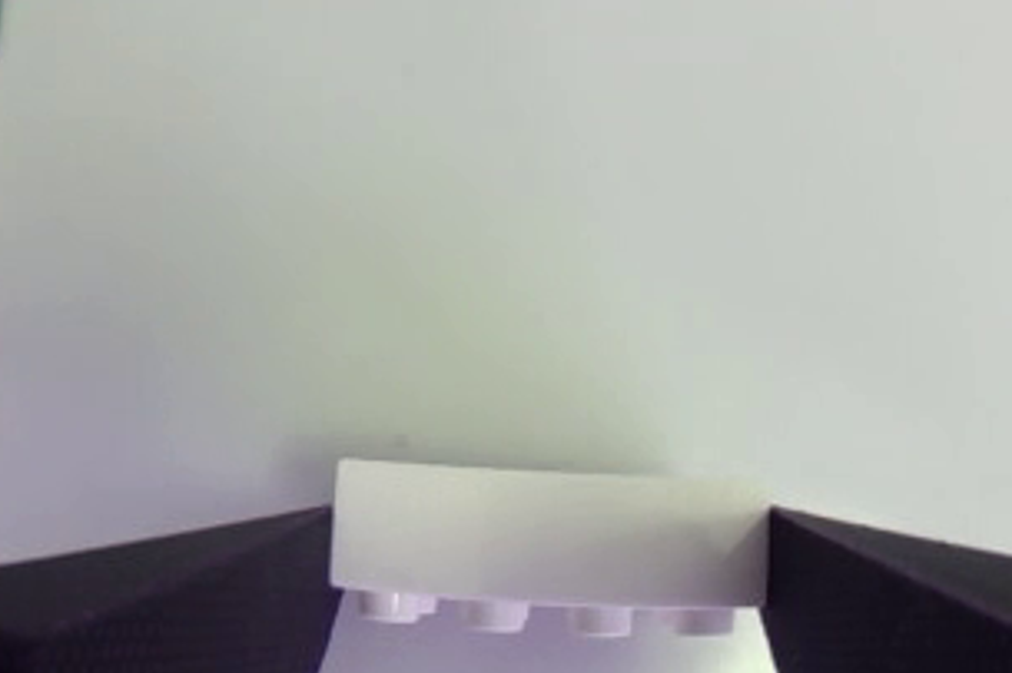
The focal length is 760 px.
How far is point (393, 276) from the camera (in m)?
0.146
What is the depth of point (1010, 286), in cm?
16.1
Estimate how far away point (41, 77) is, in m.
0.149
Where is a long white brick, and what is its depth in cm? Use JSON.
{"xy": [545, 542], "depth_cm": 10.4}
